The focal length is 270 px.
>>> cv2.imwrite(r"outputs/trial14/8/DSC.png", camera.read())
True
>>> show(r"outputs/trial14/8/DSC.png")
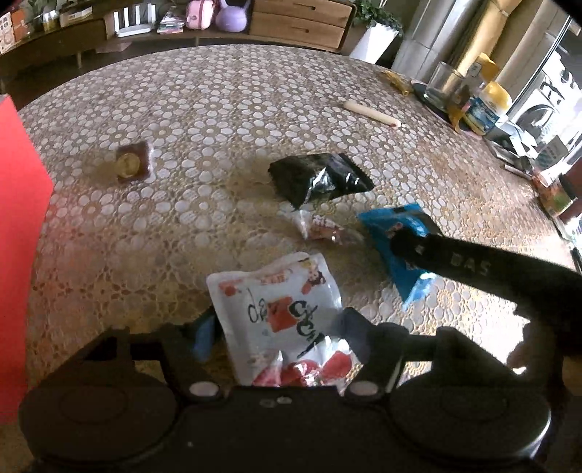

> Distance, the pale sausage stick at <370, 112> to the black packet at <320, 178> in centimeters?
18.0
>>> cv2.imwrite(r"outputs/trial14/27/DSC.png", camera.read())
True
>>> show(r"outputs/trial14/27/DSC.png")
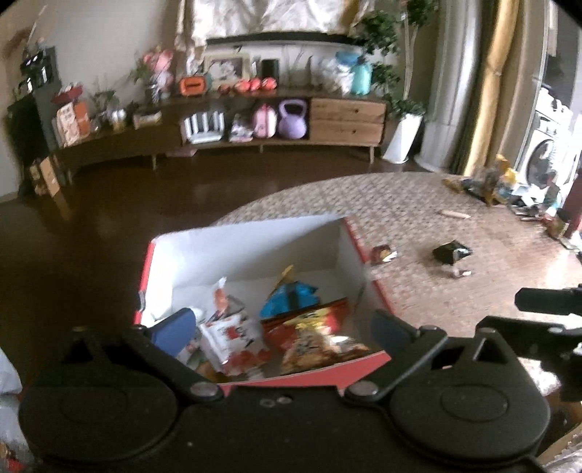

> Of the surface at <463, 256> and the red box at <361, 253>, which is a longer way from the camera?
surface at <463, 256>
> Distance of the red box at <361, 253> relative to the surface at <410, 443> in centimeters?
30.4
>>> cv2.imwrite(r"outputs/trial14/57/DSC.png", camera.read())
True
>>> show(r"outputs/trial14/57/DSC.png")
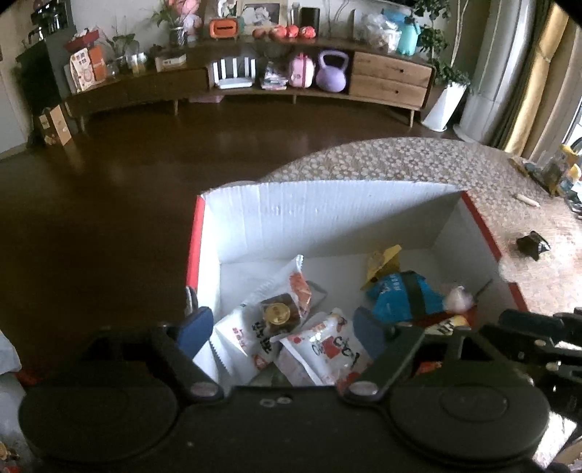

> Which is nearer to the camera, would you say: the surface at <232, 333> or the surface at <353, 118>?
surface at <232, 333>
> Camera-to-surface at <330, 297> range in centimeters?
29.2
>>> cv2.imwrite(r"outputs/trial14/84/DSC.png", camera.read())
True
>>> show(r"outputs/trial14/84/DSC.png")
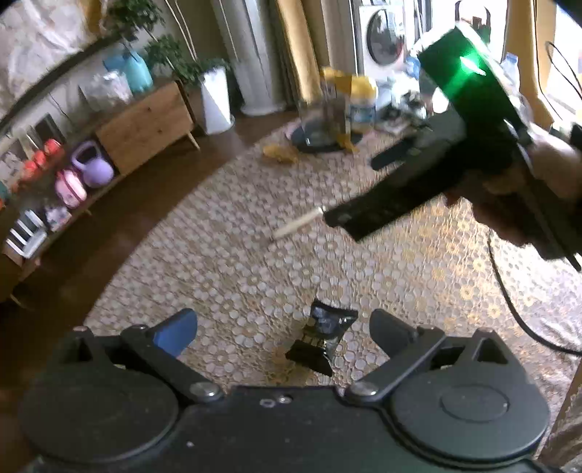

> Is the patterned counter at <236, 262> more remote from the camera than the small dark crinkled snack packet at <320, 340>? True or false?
true
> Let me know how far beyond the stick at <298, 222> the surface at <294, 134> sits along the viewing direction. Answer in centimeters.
13.7
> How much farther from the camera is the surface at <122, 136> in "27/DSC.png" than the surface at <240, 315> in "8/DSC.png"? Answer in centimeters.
139.8
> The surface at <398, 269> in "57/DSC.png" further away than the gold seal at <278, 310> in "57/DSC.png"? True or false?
true
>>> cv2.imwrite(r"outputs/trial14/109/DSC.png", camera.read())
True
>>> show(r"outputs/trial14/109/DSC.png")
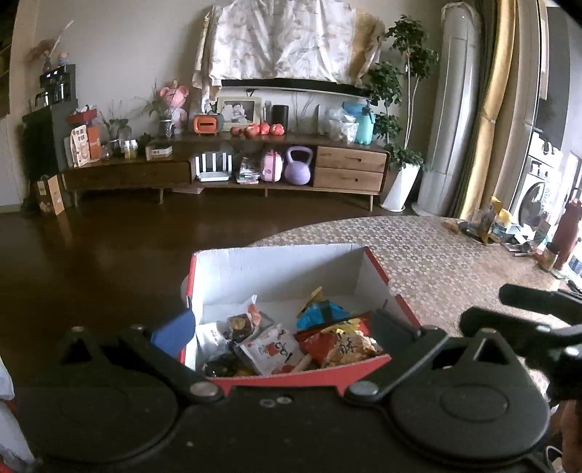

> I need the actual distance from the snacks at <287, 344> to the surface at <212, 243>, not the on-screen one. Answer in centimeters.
126.4
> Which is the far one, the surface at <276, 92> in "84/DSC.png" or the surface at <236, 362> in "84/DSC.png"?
surface at <276, 92> in "84/DSC.png"
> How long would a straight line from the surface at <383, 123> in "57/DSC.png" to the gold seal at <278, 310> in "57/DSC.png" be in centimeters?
170.8
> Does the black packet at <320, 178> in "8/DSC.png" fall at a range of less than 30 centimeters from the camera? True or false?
true
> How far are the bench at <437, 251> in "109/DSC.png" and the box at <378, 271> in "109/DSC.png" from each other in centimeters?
37.3
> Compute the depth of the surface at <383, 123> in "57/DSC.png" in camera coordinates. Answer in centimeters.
154.9
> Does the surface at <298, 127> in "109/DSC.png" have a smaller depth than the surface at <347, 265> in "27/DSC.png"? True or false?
false
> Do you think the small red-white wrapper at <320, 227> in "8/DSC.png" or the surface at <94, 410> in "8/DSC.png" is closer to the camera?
surface at <94, 410> in "8/DSC.png"
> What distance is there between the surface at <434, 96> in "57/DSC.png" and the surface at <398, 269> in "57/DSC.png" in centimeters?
170.7
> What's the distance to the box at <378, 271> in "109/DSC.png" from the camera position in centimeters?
39.4
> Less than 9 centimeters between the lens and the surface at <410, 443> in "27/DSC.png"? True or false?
true
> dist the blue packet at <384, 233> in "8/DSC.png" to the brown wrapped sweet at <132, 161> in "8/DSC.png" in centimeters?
20.1
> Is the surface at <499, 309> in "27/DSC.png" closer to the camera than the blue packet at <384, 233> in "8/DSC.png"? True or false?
false
